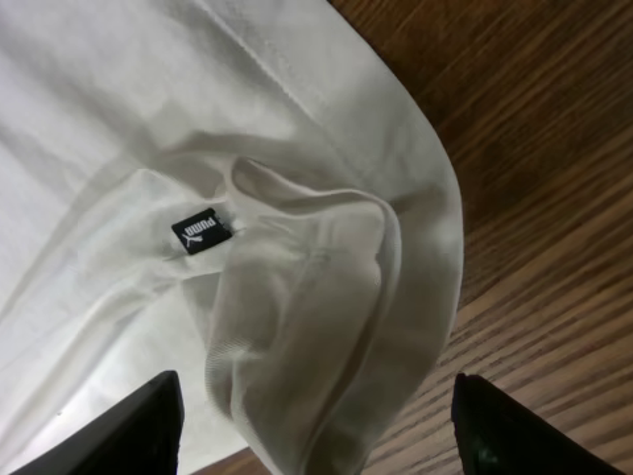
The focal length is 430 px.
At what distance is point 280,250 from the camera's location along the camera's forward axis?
0.143 m

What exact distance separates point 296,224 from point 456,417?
7.2 centimetres

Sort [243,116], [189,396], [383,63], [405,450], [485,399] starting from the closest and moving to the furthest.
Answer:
[485,399] → [383,63] → [243,116] → [405,450] → [189,396]

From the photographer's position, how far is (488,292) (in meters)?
0.126

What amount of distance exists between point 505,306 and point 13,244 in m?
0.215

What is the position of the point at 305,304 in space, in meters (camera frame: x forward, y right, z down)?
(0.142, -0.004, 0.022)

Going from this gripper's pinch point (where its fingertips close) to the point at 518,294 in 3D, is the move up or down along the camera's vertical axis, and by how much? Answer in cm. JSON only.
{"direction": "up", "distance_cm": 1.8}

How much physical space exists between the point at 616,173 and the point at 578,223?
0.015 m

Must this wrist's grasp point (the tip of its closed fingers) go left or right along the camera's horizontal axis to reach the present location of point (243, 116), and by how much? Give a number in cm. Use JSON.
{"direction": "left", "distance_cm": 2.5}

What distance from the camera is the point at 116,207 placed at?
164 millimetres

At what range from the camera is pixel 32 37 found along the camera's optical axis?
159mm

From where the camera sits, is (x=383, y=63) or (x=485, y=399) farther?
(x=383, y=63)

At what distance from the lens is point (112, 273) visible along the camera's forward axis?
0.579 feet

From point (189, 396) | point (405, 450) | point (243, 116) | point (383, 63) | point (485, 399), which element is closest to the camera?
point (485, 399)

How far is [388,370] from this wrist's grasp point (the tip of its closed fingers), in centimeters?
5.4

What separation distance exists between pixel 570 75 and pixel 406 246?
0.061 m

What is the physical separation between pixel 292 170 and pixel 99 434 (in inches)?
3.53

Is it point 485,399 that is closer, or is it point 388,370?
point 485,399

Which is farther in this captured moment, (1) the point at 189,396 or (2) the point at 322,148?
(1) the point at 189,396

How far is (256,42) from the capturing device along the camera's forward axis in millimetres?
127

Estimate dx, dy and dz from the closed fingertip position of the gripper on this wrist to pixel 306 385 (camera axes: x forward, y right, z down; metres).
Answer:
(0.051, -0.005, 0.016)

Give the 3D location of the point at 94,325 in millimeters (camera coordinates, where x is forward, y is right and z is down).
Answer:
(191, -99, 39)

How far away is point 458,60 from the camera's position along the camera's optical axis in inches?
4.27

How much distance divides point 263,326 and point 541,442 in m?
0.103

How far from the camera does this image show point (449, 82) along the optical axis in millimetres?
111

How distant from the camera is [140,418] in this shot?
0.241ft

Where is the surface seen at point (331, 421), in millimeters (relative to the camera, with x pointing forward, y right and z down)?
(150, 5, 65)
